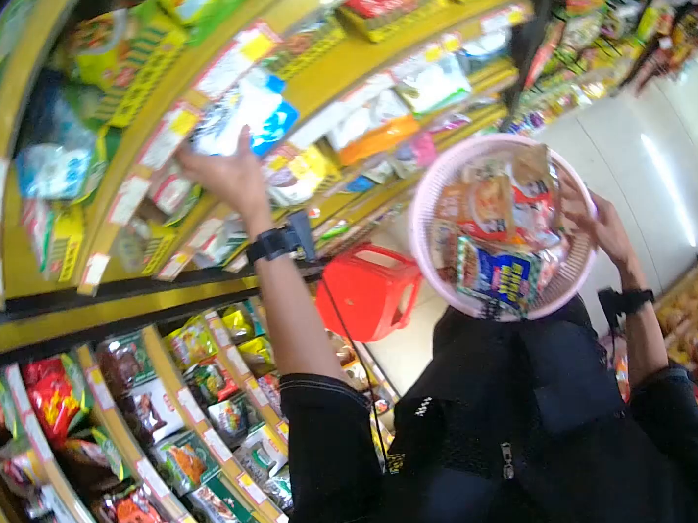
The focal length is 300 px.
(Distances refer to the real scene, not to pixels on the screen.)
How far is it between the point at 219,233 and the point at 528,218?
0.663 m

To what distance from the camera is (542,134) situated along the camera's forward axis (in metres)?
1.054

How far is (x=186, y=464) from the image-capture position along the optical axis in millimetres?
504

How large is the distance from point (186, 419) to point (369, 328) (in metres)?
0.685

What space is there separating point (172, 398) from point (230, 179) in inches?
21.23

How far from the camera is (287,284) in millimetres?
370

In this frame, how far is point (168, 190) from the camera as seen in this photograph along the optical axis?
44.5cm

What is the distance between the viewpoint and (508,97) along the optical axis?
0.641 metres

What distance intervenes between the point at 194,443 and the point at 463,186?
0.785 metres

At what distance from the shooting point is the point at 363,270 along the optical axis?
3.397 feet

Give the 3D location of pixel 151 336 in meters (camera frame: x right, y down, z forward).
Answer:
(-0.503, 0.177, 0.625)

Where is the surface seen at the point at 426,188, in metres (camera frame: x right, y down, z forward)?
(0.132, -0.128, 0.498)

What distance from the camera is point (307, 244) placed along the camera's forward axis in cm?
41.8

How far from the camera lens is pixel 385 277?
102.1cm

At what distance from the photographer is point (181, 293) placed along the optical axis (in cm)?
97.1

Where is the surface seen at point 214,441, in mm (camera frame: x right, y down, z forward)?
(-327, 412, 563)
